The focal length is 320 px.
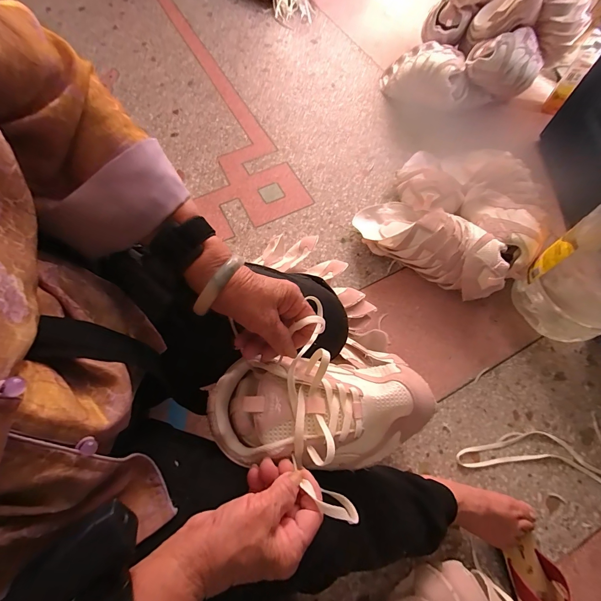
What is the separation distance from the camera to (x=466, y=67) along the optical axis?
0.91 metres

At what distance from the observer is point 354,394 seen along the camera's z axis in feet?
1.11

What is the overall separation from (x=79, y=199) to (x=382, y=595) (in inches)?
29.33

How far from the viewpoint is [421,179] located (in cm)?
79.7

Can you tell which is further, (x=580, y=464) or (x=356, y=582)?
(x=580, y=464)

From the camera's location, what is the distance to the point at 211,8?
1304 millimetres

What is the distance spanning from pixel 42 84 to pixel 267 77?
1120 mm

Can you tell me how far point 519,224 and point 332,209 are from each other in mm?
447

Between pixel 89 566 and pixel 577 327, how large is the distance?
0.85m

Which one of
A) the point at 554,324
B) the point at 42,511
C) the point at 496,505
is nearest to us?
the point at 42,511

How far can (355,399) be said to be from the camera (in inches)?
13.23

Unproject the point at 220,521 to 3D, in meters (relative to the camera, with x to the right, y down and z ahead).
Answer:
(-0.057, 0.158, 0.232)

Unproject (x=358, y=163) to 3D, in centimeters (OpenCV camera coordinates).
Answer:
(17.9, -42.3, 99.4)

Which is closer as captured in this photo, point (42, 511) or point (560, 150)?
point (42, 511)

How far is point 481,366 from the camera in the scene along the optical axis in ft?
2.37

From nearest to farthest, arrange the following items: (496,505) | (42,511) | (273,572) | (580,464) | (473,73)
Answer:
(42,511) < (273,572) < (496,505) < (580,464) < (473,73)

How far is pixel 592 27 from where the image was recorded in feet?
3.66

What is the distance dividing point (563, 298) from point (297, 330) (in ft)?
2.16

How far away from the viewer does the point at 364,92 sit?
3.656 ft

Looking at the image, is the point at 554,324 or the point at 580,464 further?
the point at 554,324

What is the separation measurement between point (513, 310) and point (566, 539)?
45.0 centimetres

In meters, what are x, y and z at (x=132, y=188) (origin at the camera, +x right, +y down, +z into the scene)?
(-0.132, -0.088, 0.255)

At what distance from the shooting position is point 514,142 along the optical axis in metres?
1.02
